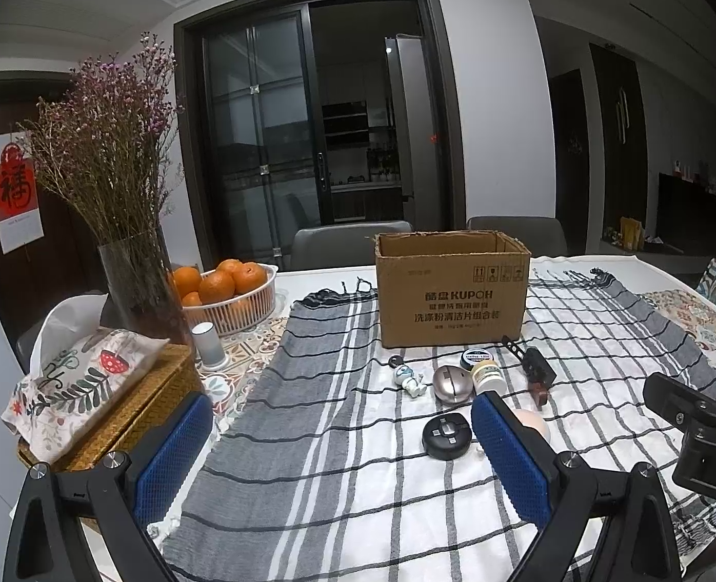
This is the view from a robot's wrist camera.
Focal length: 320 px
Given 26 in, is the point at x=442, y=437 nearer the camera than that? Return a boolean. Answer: True
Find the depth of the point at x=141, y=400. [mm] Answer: 262 mm.
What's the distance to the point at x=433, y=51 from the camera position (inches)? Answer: 53.0 in.
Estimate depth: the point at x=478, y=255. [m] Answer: 0.411 m.
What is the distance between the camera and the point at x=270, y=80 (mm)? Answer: 1449 mm.
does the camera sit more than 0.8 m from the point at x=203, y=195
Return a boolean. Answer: True
